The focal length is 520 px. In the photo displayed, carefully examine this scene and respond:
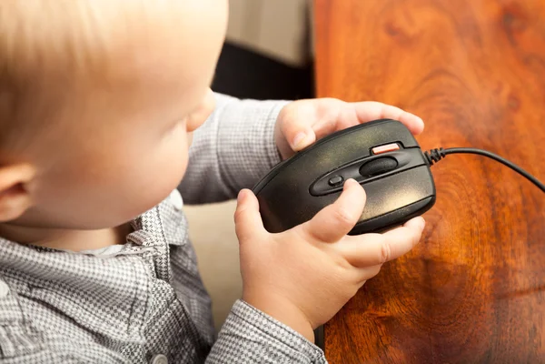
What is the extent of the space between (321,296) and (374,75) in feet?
0.95

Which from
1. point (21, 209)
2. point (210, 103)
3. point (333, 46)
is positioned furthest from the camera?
point (333, 46)

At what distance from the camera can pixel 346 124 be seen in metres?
0.53

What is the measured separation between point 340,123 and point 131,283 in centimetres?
26

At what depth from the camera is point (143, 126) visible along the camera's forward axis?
327 millimetres

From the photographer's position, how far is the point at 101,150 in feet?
1.05

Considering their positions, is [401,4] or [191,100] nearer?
[191,100]

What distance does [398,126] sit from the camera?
0.47 meters

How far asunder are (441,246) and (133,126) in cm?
28

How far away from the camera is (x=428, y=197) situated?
430mm

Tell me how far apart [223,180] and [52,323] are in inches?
11.1

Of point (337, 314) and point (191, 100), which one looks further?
point (337, 314)

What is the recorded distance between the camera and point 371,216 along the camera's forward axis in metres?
0.42

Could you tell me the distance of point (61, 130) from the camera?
0.98 ft

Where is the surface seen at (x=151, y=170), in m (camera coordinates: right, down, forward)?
(-0.08, -0.01, 0.36)

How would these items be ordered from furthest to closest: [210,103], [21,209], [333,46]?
[333,46]
[210,103]
[21,209]

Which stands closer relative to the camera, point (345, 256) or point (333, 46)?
point (345, 256)

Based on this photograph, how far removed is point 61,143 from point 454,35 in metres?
0.50

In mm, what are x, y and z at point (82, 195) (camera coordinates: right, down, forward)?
(-126, 9, 344)

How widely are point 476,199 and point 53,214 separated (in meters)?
0.36

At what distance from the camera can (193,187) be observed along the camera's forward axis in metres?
0.66

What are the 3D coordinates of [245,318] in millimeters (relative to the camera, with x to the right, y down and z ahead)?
(-21, 109, 414)

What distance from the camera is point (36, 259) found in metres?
0.39
